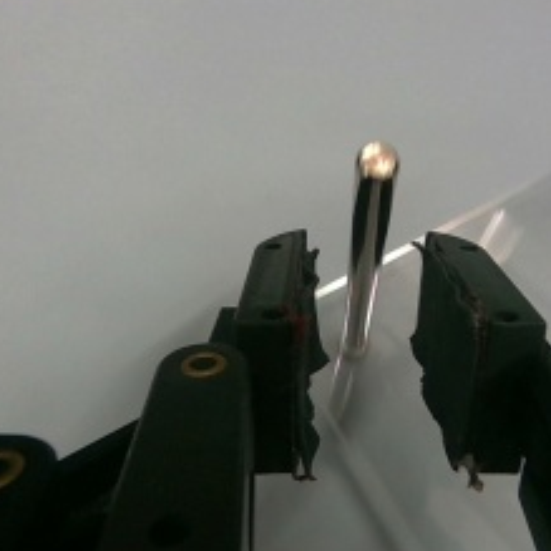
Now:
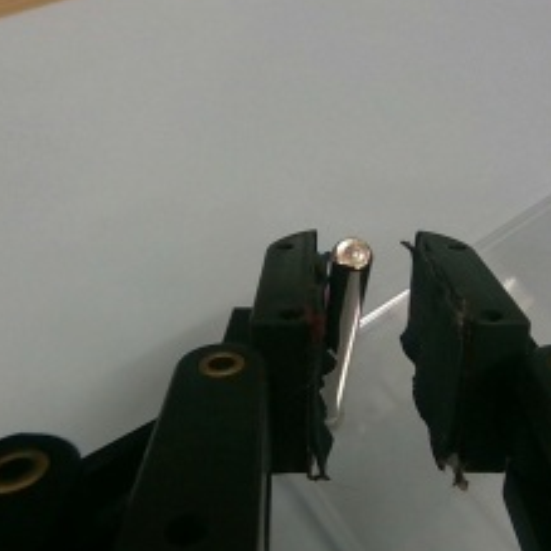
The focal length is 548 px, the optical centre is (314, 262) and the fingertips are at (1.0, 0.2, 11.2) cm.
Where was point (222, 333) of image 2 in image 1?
[209, 331]
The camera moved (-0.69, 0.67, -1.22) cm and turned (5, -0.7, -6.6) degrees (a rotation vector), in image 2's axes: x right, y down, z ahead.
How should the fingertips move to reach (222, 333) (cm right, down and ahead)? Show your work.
Match in image 1: (209, 331)
Lens distortion: small
Without the rotation = (209, 331) rotated by (-5, 0.7, 6.6) degrees = (204, 368)
Parallax in y = 368 - 333 = 35 px
Pixels from centre = 368 - 262 = 106 px
Depth = (focal length * move down - pixels from centre * move ahead) / parallax = (548 * 0.67 - 106 * (-1.22)) / 35 = (367.16 - (-129.32)) / 35 = 496.48 / 35 = 14.2 cm
Right of the camera = (x - centre x) * depth / focal length = (222 - 314) * 14.2 / 548 = -2.4 cm
Down from the camera = (y - centre y) * depth / focal length = (333 - 262) * 14.2 / 548 = 1.8 cm
Offset = (right, down, depth) - fingertips = (-2.4, 1.8, 14.2) - (1.0, 0.2, 11.2) = (-3.4, 1.6, 3.0) cm
If I closed now, would that point be between the fingertips? no
